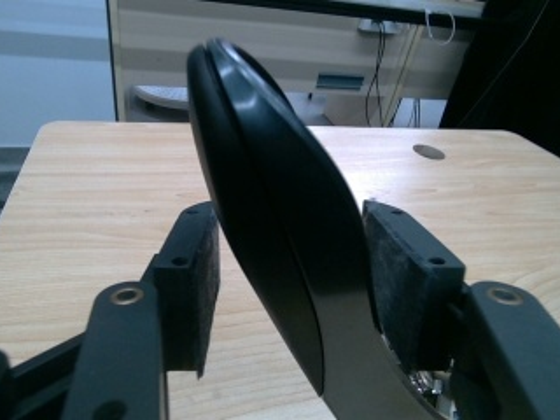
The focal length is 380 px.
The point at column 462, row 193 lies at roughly 510 mm from the camera.
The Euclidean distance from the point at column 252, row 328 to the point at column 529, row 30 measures 1450 mm.
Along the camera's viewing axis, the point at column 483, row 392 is 65 mm out.
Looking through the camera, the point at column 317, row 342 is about 81 mm away.
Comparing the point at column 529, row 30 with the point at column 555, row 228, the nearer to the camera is the point at column 555, row 228.
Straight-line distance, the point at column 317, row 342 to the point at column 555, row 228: 508 mm.
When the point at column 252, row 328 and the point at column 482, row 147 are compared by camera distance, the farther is the point at column 482, row 147.
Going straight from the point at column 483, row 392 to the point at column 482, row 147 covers 676 mm.
